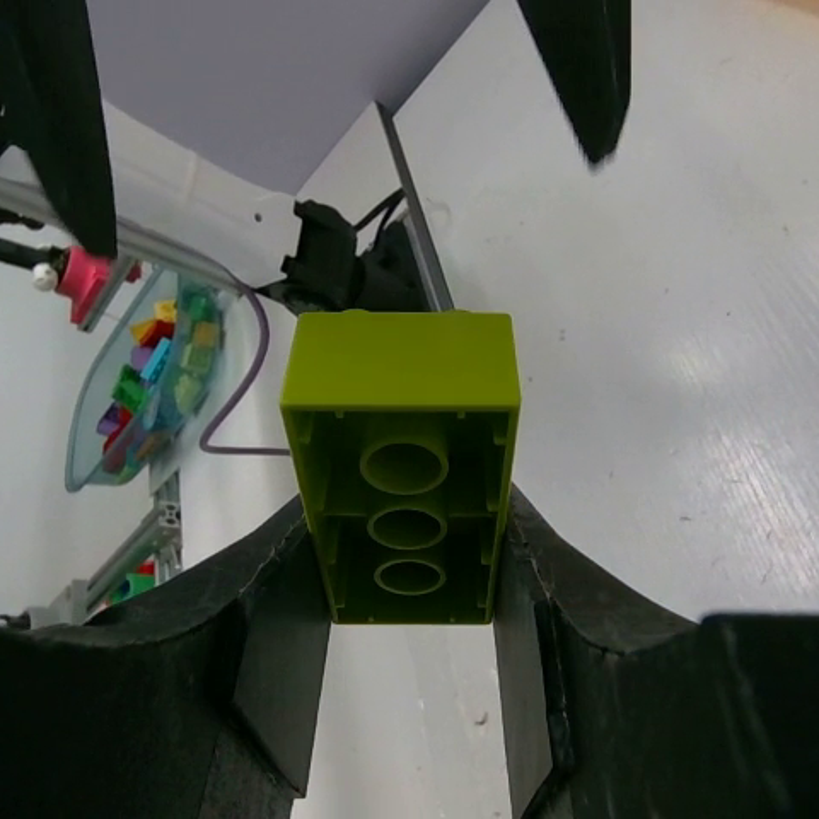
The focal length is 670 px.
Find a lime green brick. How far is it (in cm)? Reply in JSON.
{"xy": [401, 401], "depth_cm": 9.0}
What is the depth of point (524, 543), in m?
0.10
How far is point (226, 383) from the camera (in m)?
0.90
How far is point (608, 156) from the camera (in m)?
0.11
